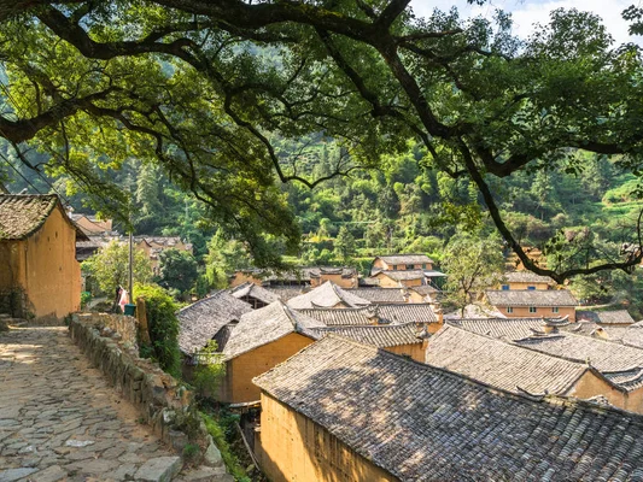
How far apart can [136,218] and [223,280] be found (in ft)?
65.6

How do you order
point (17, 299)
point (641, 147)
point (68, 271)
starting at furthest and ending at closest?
point (68, 271) → point (17, 299) → point (641, 147)

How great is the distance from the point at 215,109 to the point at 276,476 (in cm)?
1061

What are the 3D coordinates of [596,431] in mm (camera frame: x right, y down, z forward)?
(4880, 3394, 8633)

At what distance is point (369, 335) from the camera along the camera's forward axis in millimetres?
20668

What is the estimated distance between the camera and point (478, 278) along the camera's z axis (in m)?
42.8

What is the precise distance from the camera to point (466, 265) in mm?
38978

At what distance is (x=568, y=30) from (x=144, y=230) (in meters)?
64.9

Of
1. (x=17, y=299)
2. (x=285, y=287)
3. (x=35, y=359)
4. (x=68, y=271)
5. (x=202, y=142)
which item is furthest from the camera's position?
(x=285, y=287)

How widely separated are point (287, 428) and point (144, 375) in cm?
848

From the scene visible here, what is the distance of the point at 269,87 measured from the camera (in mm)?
7848

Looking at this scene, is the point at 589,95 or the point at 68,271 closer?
the point at 589,95

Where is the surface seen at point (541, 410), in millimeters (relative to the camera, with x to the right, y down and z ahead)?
(4294, 3317, 9497)

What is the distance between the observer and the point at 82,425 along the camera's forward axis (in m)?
4.87

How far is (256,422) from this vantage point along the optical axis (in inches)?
714

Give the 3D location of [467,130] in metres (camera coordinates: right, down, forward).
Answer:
(1.72, -1.30, 5.70)

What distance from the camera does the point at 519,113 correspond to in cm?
593

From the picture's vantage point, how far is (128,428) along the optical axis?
4746mm

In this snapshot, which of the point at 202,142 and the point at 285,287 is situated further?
the point at 285,287

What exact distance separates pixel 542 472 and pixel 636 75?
238 inches

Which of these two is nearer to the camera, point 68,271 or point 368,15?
point 368,15

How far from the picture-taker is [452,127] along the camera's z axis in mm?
5922

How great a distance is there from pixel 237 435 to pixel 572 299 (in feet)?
138
